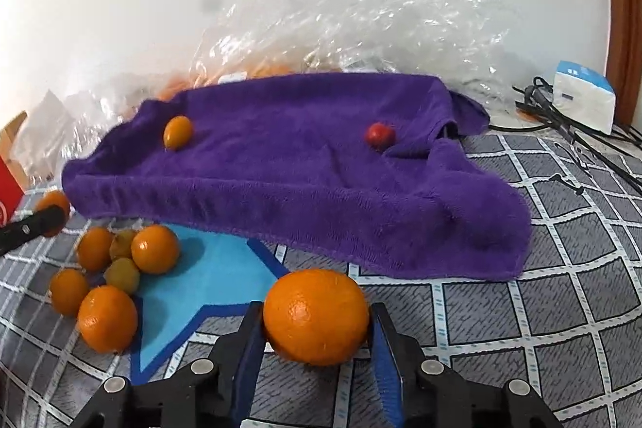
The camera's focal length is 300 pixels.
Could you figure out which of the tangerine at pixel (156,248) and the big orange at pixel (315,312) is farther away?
The tangerine

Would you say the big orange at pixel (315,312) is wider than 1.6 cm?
Yep

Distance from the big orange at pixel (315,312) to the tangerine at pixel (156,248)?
11.8 cm

